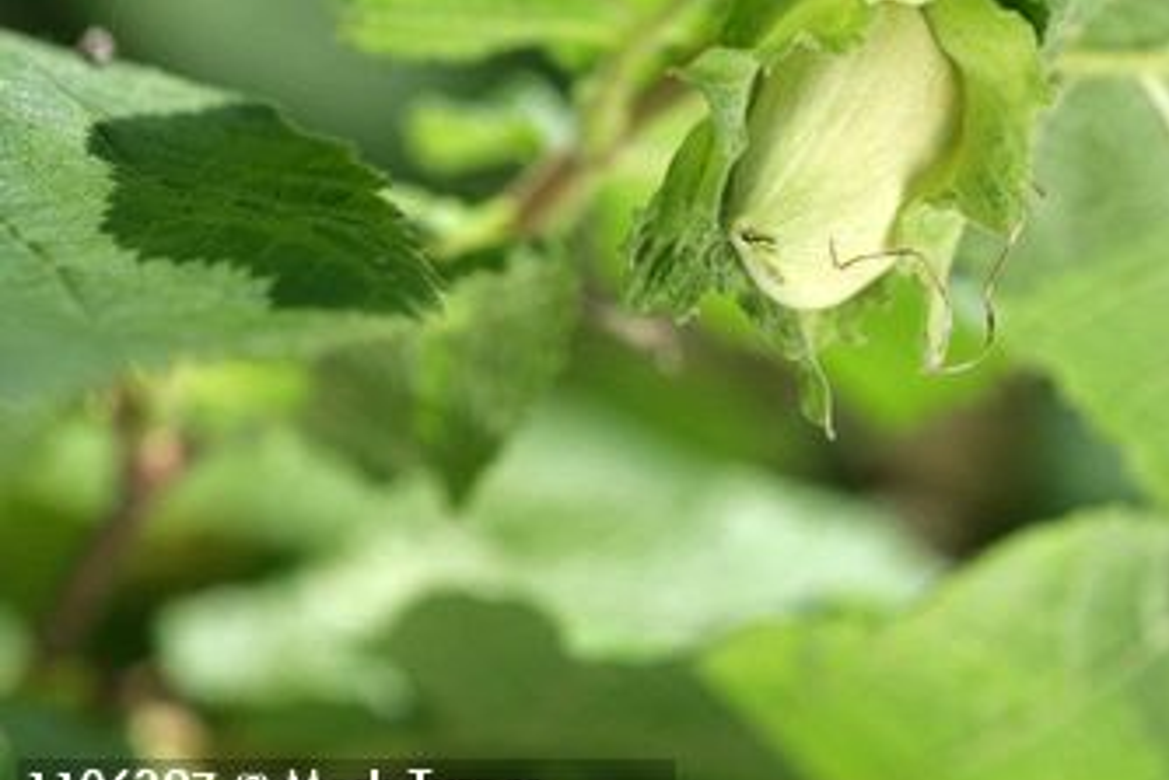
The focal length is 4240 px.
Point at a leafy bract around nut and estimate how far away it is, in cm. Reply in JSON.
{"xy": [845, 145], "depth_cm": 25.0}
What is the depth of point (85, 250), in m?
0.240
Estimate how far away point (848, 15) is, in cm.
25.4
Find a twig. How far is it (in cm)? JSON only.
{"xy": [117, 526], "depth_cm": 34.3}
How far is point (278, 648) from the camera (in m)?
0.385
